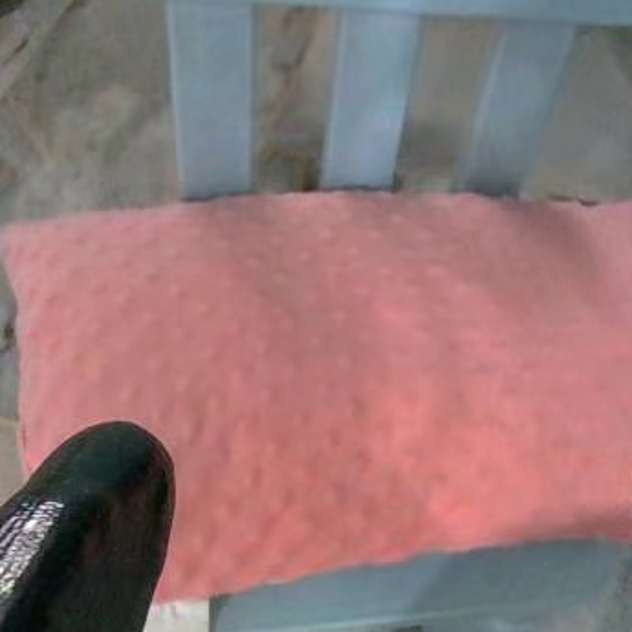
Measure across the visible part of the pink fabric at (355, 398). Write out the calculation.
Actual span ≈ 21.7 cm
Edge pixels: (332, 194), (374, 563)
Apparent span = √((374 - 332)² + (563 - 194)²) = 371 px
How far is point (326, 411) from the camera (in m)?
0.38
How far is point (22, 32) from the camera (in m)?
0.90
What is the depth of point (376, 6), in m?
0.37
